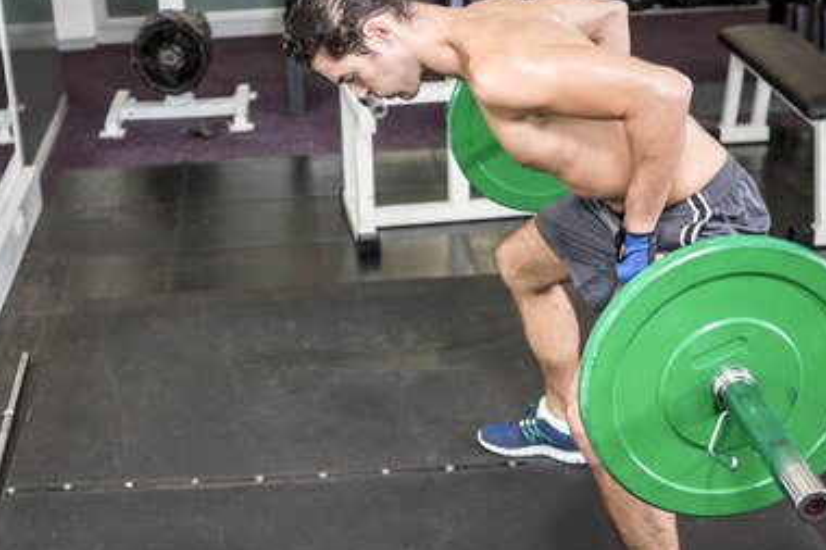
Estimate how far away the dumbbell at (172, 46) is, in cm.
468.8
